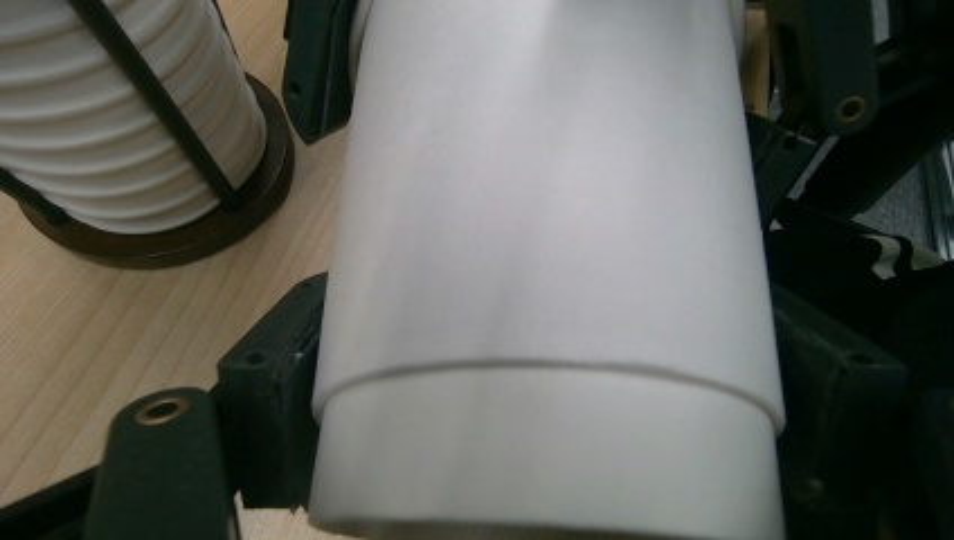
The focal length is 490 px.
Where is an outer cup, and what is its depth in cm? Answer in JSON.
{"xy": [541, 203], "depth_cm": 6.1}
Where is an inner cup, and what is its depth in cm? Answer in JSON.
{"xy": [541, 462], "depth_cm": 5.3}
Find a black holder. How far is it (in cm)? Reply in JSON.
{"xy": [212, 230], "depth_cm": 19.6}
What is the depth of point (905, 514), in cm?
6.1
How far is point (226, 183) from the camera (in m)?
0.19
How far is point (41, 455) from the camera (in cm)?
16.6
